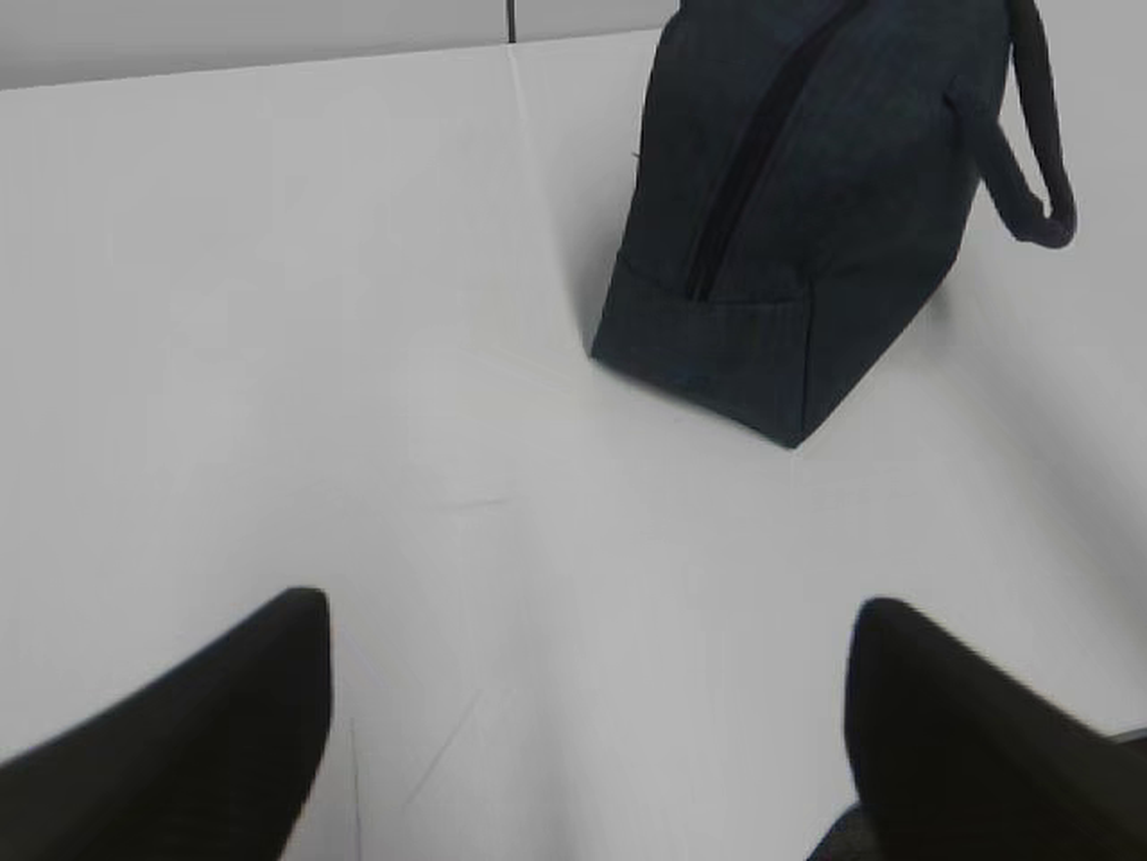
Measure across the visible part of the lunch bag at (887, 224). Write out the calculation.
Physical size ≈ 18.9 cm
Edges: (626, 224), (1076, 224)
Apparent size = 1076 - 626 = 450 px
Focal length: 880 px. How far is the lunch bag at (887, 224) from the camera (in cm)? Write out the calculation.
Distance = focal length × physical size / apparent size = 880 × 18.9 / 450 = 37.0 cm
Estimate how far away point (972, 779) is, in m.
0.084
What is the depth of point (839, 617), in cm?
37.9
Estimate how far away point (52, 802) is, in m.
0.067
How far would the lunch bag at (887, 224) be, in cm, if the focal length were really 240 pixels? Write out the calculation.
Distance = focal length × physical size / apparent size = 240 × 18.9 / 450 = 10.1 cm
